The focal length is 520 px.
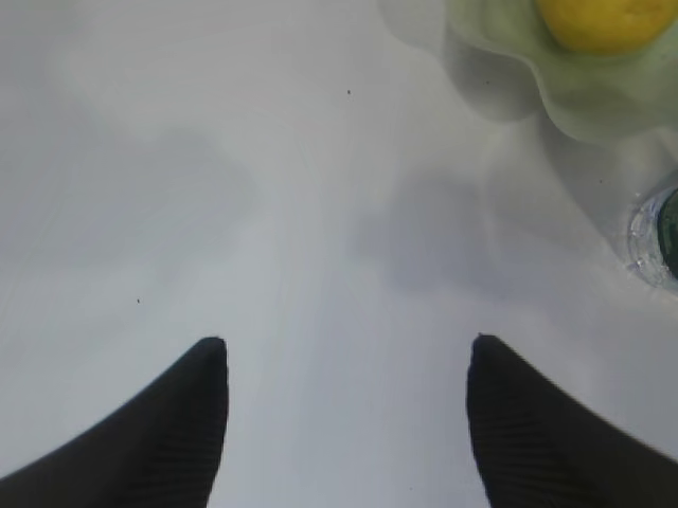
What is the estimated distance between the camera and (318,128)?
284 mm

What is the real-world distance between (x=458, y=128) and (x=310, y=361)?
149mm

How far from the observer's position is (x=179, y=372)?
99mm

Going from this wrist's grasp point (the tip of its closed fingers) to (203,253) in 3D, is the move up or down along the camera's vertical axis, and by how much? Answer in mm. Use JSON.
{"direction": "up", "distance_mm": 23}

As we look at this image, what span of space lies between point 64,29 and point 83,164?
2.99 inches

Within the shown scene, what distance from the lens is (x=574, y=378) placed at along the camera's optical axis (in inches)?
10.74

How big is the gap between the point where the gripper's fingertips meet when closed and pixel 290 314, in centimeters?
15.1

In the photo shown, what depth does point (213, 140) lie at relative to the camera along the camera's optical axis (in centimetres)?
28.0

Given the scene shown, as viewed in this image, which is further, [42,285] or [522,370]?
[42,285]

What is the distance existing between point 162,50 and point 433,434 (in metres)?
0.248

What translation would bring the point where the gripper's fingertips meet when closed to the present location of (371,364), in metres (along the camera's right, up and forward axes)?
(0.014, -0.034, 0.147)

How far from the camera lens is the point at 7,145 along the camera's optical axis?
27.2 centimetres

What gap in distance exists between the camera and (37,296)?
263 millimetres

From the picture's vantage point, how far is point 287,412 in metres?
0.262

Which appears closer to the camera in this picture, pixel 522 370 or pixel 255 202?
pixel 522 370

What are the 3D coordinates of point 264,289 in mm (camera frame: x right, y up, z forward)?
(-39, -27, 270)

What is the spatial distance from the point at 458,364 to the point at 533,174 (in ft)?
0.366

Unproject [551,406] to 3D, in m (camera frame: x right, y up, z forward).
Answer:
(0.035, -0.028, 0.087)

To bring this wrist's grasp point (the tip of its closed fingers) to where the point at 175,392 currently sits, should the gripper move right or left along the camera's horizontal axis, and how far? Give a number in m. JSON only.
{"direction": "left", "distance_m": 0.031}

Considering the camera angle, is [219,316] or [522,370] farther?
[219,316]

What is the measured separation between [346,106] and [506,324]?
14.5cm

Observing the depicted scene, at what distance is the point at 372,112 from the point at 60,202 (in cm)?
17.0

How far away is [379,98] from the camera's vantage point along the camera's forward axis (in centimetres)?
28.9

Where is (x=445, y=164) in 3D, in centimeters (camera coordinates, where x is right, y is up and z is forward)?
(5.8, 4.0, 28.5)

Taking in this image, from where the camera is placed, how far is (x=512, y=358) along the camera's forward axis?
0.106 m
